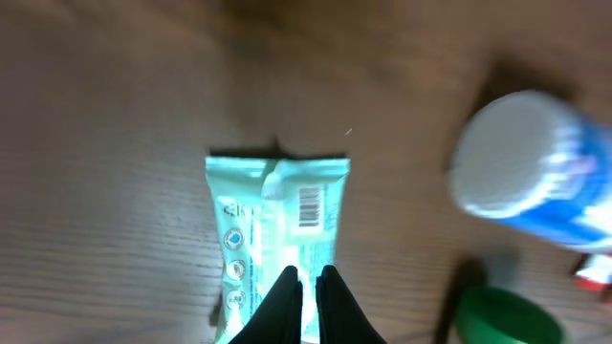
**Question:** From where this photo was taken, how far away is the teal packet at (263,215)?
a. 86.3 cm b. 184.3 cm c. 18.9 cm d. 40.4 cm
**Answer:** c. 18.9 cm

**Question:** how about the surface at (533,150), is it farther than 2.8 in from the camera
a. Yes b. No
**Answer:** a. Yes

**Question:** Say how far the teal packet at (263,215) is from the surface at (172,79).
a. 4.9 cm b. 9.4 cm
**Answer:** b. 9.4 cm

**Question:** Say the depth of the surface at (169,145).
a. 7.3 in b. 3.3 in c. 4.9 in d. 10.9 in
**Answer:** a. 7.3 in

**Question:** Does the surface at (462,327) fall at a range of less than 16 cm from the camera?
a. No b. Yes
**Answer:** a. No

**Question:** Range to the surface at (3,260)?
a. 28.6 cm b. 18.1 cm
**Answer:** b. 18.1 cm

